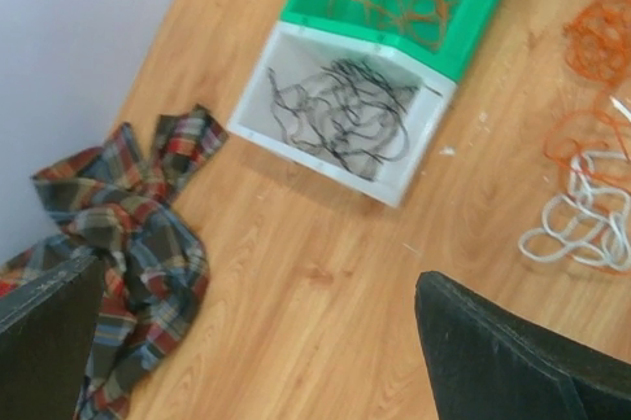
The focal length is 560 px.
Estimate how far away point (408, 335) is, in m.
0.486
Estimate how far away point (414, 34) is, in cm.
54.5
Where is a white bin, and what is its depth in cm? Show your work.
Pixel: (304, 48)
Edges: (257, 64), (428, 145)
Span in pixels = √((428 − 257)² + (145 − 64)²) = 189 px
True span ≈ 18.5 cm
Distance from the camera = focal length × true span ÷ span in pixels = 560 × 18.5 ÷ 189 = 54.8 cm
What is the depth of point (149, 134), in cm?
75.5
